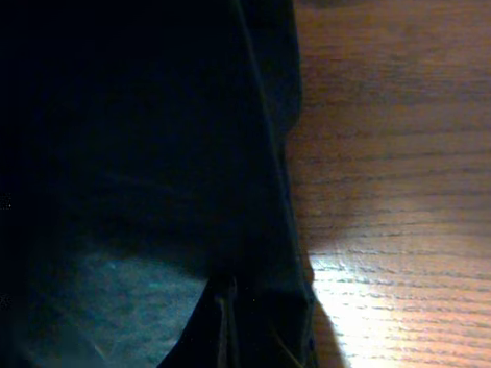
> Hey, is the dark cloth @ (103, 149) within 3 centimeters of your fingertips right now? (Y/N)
N
